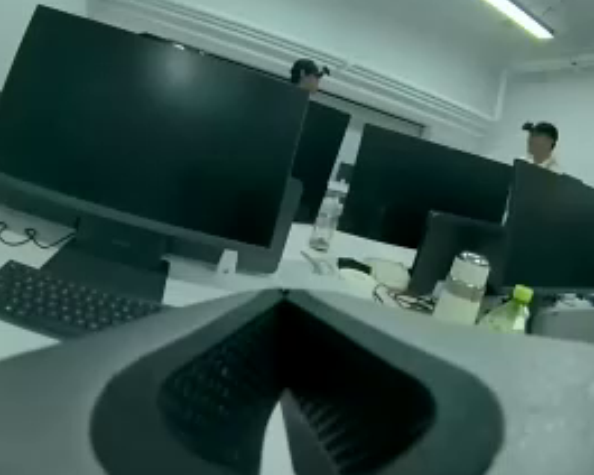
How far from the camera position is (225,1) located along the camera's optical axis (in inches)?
100.71

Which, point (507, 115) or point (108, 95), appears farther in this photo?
point (507, 115)

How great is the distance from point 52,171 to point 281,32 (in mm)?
2913

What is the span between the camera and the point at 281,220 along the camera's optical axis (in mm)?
767

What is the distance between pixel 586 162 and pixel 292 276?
3.492 meters

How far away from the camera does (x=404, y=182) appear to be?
3.456 feet

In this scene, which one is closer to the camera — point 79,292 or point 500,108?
point 79,292

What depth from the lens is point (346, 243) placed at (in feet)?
4.278

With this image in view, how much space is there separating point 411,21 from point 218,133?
3.551m

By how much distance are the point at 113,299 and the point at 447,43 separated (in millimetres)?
4038

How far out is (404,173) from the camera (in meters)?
1.045

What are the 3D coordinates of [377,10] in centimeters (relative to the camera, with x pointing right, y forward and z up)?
(89.3, 292.0, 229.3)

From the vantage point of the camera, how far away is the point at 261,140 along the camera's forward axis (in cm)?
56.3

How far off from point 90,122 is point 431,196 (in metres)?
0.984

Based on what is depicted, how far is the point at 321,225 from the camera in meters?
1.154

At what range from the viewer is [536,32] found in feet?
7.794

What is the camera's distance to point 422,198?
3.527ft

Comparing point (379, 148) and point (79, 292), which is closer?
point (79, 292)

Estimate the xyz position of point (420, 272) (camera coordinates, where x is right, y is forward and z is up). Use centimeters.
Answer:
(33.6, 94.5, -10.5)

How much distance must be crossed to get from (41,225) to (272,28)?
9.523 ft

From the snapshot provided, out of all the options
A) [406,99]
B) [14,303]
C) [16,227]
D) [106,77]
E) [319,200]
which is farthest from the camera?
[406,99]

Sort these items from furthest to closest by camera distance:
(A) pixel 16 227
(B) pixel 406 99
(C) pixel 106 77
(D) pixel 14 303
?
(B) pixel 406 99, (A) pixel 16 227, (C) pixel 106 77, (D) pixel 14 303

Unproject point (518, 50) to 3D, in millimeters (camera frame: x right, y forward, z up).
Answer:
(2821, 3339, 2095)
